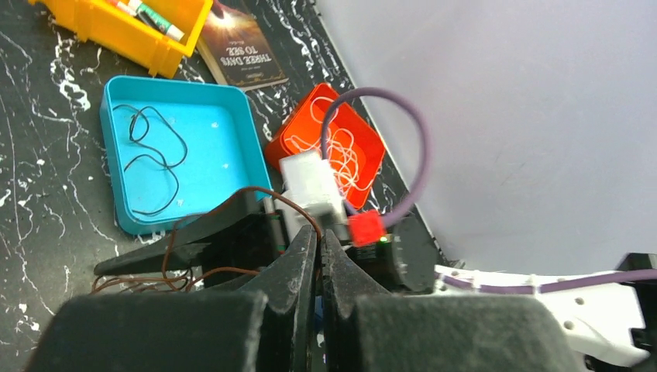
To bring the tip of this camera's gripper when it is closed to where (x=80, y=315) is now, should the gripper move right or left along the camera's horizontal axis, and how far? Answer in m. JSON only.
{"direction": "left", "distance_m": 0.021}

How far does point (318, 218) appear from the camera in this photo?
0.187 m

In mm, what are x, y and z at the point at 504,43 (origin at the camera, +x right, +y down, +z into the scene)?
(325, -259, 591)

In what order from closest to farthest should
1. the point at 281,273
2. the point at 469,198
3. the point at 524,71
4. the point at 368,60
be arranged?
the point at 281,273 < the point at 524,71 < the point at 469,198 < the point at 368,60

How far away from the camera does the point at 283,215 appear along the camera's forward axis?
0.225m

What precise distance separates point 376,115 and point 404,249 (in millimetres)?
617

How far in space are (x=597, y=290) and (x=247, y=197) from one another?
281 mm

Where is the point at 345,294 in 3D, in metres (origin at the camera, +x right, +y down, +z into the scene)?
(0.005, 0.023, 0.074)

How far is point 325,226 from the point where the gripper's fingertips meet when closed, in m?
0.040

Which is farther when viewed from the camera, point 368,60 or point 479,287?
point 368,60

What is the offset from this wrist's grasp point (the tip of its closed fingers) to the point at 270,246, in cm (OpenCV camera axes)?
(-3.1, 2.0, 7.0)

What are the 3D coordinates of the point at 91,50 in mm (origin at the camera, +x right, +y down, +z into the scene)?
(-308, -184, 440)

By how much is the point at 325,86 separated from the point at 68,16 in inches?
15.07

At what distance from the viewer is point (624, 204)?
549 millimetres

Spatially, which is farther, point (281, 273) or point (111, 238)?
point (111, 238)

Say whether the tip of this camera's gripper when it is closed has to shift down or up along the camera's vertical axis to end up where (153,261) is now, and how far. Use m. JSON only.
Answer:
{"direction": "down", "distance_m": 0.033}

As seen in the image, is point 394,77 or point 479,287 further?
point 394,77

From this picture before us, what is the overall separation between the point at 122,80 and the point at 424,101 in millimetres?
568

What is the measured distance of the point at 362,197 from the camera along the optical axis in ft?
1.943

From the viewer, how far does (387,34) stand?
733 millimetres

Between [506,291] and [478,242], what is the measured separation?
49.1cm

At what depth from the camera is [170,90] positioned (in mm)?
450

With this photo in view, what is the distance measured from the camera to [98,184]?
0.395m

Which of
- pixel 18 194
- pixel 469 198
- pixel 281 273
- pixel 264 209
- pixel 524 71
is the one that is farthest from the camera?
pixel 469 198

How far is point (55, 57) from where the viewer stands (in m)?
0.411

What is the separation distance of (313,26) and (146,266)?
0.675m

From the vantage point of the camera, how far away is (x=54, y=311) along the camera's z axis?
335mm
